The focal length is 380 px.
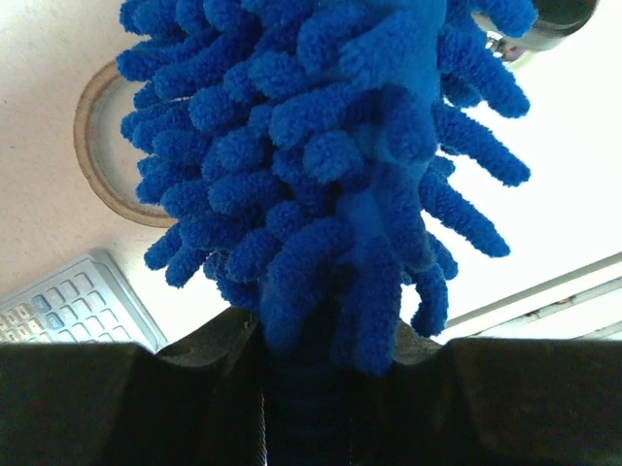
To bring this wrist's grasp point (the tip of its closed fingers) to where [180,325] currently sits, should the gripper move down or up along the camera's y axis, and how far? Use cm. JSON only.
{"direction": "down", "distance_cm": 4.2}

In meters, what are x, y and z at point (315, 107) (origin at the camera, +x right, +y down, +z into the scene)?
(0.001, -0.025, 0.076)

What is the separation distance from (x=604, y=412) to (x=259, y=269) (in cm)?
7.0

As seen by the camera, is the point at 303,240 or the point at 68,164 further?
the point at 68,164

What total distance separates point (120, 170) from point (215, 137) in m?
0.155

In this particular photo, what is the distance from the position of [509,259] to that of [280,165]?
19.5 centimetres

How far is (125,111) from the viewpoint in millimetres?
210

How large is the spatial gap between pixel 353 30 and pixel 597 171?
0.207 meters

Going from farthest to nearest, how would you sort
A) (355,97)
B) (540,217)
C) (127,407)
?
1. (540,217)
2. (355,97)
3. (127,407)

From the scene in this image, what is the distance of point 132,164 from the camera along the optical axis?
219mm

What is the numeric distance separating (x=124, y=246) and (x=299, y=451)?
183 millimetres

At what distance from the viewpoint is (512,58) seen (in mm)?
192

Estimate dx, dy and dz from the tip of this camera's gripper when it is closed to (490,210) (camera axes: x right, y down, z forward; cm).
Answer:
(10.6, -3.1, 7.2)

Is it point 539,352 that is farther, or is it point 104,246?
point 104,246

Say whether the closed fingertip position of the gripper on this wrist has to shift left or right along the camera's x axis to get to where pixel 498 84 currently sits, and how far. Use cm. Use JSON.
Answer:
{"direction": "right", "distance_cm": 4.3}

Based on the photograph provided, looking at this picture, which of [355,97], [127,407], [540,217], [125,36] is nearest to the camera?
[127,407]

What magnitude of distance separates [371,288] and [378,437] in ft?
0.092

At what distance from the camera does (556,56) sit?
19.9cm

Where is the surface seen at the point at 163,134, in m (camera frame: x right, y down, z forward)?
(-0.037, -0.024, 0.095)

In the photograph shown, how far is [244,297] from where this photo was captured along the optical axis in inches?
4.20

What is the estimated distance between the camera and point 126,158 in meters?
0.218

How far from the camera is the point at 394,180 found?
0.079 meters

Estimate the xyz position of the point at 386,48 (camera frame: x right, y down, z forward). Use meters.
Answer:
(0.014, -0.035, 0.072)

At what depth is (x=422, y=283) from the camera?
0.315ft

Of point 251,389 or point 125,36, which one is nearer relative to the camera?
point 251,389

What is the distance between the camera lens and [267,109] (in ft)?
0.276

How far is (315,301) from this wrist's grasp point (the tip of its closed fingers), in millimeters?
62
